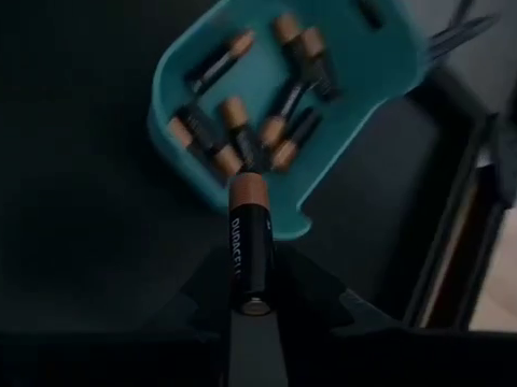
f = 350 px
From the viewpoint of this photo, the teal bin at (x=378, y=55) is 0.22 m away.
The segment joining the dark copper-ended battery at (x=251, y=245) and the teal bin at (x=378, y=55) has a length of 0.19 m.
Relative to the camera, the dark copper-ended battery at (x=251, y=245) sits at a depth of 0.10 m.
